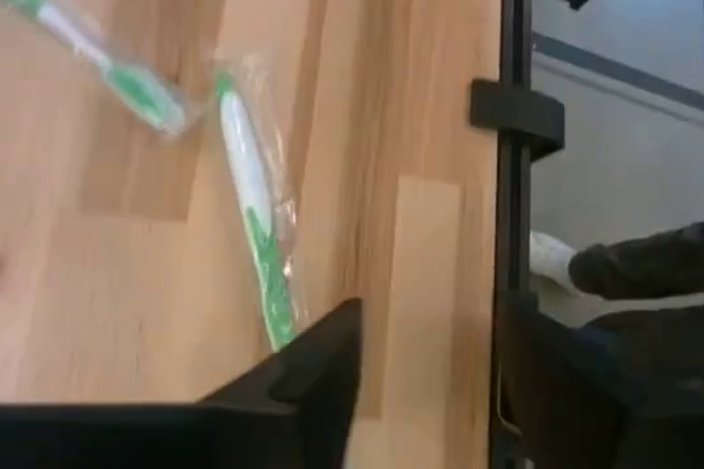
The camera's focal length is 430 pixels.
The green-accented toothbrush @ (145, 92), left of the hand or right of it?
Left
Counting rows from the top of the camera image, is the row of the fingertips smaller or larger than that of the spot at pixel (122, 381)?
Smaller
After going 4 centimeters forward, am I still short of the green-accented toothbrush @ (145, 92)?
Yes
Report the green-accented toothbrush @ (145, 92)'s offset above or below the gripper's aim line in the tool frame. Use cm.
5.1 centimeters up
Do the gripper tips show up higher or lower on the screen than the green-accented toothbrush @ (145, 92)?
Lower
